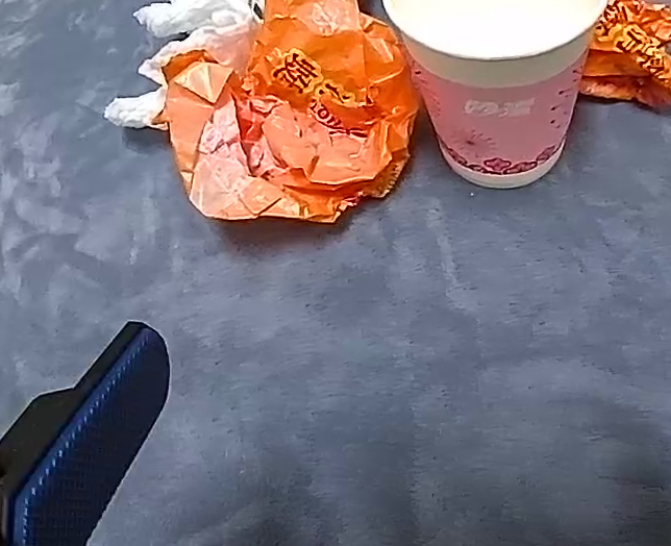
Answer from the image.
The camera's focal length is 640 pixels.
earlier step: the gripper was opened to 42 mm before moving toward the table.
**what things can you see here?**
paper cup, orange wrappers, white tissue, gripper finger

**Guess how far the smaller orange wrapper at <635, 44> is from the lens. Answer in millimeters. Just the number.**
212

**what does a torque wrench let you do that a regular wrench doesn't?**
it lets you tighten a bolt to a specific torque so it isn't too loose or too tight.

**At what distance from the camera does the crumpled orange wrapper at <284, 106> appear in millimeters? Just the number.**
253

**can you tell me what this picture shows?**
a paper cup sits between crumpled orange wrappers on a grey-blue surface, with some white tissue behind and part of a dark gripper at the lower left.

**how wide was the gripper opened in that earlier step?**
it was opened to 42 mm.

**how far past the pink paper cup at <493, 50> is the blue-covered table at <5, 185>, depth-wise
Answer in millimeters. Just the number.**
136

